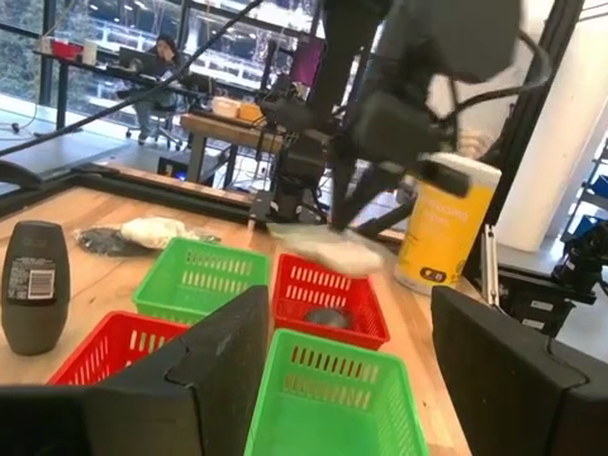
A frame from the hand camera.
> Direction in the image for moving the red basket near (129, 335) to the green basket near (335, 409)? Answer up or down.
down
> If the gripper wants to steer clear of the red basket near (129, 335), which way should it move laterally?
right
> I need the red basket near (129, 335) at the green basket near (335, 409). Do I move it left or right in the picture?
right
